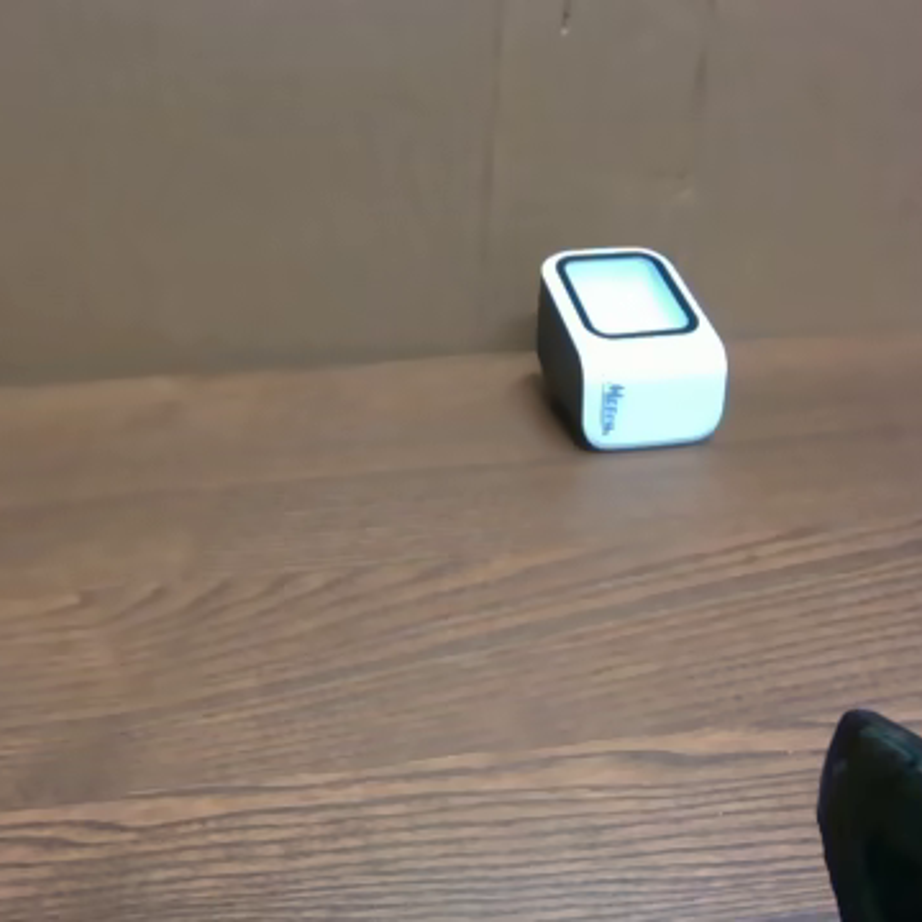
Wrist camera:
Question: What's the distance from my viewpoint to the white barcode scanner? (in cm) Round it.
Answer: Maybe 48 cm.

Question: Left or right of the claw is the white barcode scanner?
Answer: The white barcode scanner? right.

